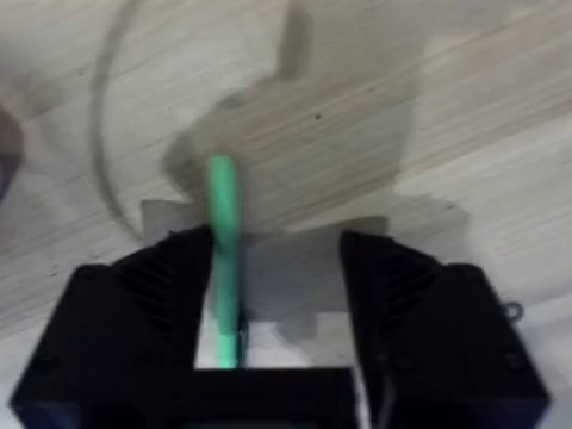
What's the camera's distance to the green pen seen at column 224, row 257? Roughly 0.198 metres from the viewpoint.
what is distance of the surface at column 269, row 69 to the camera I'd estimate 0.177 metres.
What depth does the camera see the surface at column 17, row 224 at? I'd say 0.203 metres.
